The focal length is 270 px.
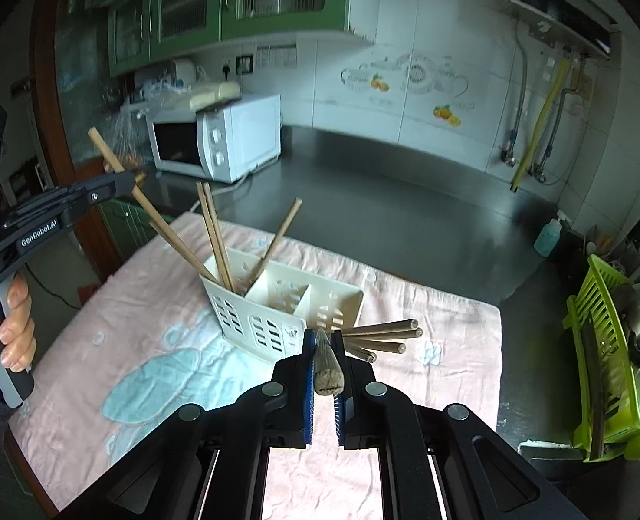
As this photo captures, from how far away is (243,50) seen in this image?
801mm

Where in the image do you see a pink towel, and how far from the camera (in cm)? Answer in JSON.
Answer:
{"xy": [146, 323], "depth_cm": 39.4}

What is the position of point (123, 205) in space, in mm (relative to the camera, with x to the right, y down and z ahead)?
(-763, -223, 822)

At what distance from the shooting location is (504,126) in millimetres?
645

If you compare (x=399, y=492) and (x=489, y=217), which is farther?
(x=489, y=217)

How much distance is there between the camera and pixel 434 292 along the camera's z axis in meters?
0.489

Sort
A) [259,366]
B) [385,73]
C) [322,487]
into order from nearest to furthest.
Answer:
1. [322,487]
2. [259,366]
3. [385,73]

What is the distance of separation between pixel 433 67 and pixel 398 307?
76.3 centimetres

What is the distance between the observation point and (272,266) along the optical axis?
0.324 metres

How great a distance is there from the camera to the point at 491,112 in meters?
0.641

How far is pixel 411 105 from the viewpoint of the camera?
754mm

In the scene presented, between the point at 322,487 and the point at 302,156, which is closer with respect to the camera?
the point at 322,487

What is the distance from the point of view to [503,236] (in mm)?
705

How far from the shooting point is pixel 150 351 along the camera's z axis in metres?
0.356

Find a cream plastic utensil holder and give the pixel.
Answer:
(276, 310)

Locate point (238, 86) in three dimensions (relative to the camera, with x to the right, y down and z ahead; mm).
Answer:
(-320, -691, 863)

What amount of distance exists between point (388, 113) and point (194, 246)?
0.745 m

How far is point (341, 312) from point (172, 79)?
1141 mm

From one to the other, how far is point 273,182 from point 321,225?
0.279 m
